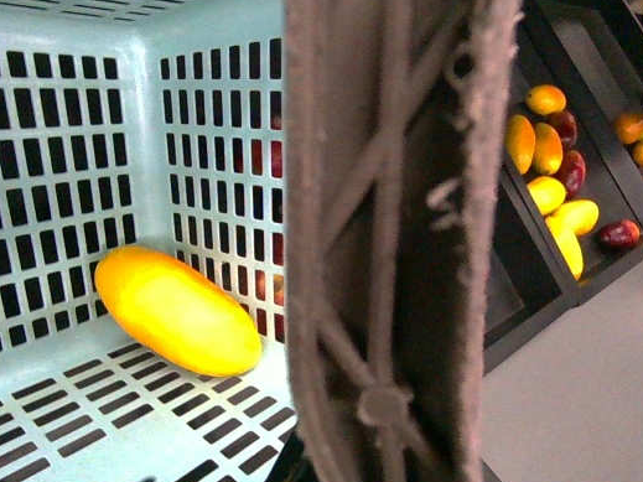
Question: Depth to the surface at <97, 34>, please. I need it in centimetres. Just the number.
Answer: 27.6

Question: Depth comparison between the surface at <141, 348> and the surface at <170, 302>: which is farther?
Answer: surface at <141, 348>

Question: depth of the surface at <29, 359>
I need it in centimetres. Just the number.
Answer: 28.3

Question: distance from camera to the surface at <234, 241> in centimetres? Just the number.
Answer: 28.5

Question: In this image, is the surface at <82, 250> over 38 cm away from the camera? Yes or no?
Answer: No

